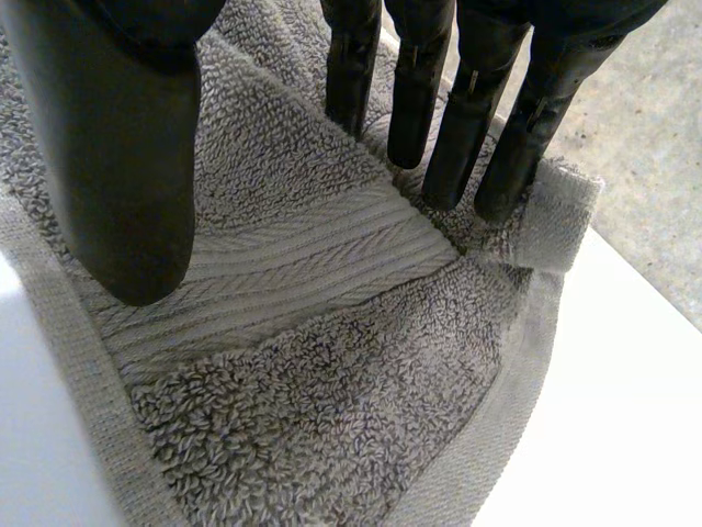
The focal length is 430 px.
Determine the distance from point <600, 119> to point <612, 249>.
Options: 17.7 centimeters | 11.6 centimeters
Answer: 17.7 centimeters
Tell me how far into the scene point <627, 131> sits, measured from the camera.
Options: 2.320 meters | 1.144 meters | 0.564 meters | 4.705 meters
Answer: 0.564 meters
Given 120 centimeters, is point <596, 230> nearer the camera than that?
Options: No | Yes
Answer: Yes
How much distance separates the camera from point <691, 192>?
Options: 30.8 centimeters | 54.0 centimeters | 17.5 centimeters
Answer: 54.0 centimeters
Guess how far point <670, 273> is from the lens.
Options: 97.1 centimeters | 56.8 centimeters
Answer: 56.8 centimeters
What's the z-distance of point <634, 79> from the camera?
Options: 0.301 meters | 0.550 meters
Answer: 0.550 meters
